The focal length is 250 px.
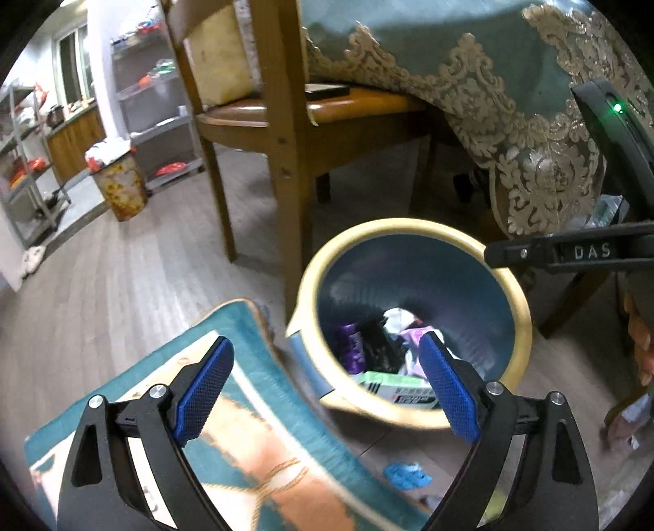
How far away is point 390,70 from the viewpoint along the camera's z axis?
27.3 cm

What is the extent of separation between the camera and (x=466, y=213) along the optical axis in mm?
781

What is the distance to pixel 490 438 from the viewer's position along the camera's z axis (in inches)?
1.85

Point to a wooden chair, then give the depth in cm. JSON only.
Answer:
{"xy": [286, 135], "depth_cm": 23.1}

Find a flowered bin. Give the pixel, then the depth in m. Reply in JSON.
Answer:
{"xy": [123, 188], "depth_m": 0.778}

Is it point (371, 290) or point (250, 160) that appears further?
point (250, 160)

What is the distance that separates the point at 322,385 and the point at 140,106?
1.40 metres

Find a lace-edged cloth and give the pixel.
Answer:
(511, 123)

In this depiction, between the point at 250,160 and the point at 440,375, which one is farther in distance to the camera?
the point at 250,160

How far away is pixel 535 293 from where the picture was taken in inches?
21.51

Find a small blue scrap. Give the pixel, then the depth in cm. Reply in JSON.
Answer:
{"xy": [407, 476], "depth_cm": 28.3}

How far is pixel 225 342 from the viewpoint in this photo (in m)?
0.11

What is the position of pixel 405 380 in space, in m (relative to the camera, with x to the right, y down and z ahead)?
(0.106, 0.153, 0.311)

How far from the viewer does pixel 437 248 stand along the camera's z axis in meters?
0.33

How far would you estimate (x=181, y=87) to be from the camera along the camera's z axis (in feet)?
2.84

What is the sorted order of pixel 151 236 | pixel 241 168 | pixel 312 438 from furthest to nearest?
1. pixel 241 168
2. pixel 151 236
3. pixel 312 438

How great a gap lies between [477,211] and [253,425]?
0.92 meters

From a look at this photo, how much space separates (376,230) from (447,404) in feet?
0.86

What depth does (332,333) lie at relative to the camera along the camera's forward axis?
0.34 metres

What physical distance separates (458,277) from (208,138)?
467mm

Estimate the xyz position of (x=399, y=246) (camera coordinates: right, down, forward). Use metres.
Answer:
(0.100, -0.032, 0.340)
